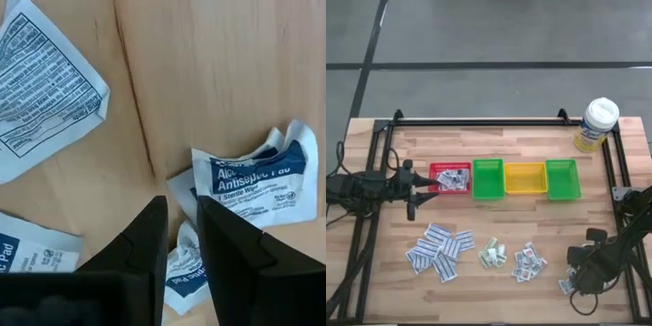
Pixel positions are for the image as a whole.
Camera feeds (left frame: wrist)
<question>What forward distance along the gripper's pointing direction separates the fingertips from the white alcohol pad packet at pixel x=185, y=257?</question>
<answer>0.8 cm</answer>
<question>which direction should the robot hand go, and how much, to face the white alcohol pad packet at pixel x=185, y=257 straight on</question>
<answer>Left: 0.0 cm, then down: 2.8 cm</answer>
